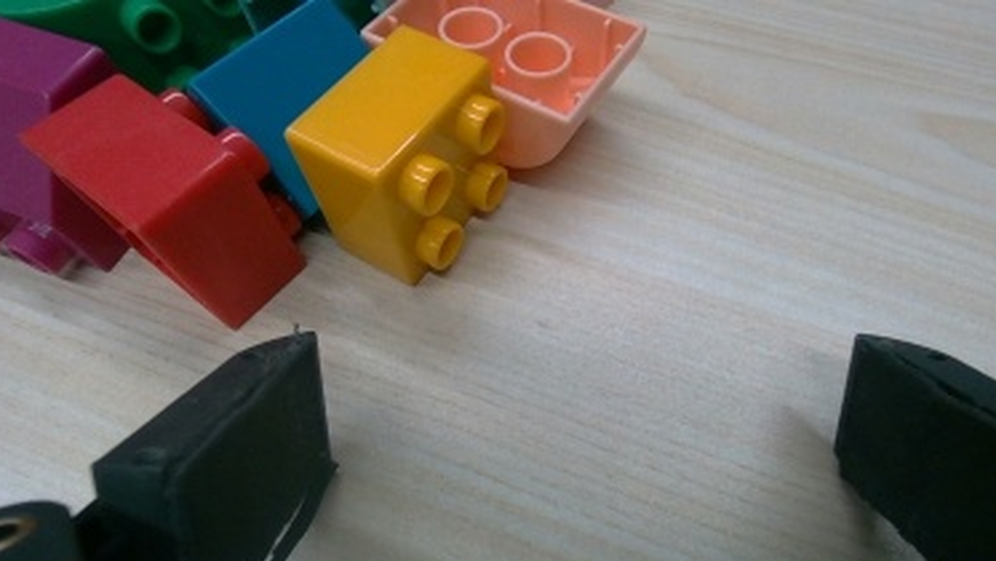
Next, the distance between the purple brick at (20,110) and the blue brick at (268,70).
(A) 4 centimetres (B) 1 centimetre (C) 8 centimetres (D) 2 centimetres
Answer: (A) 4 centimetres
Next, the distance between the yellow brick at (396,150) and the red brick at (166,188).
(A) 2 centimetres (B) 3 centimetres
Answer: (B) 3 centimetres
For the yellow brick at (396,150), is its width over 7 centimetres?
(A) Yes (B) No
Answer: (B) No
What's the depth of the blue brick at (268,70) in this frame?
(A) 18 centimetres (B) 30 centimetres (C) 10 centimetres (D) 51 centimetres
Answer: (C) 10 centimetres
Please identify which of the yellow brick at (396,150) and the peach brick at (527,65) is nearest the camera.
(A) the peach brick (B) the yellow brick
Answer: (B) the yellow brick
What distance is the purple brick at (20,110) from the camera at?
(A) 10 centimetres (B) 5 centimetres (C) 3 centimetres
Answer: (A) 10 centimetres
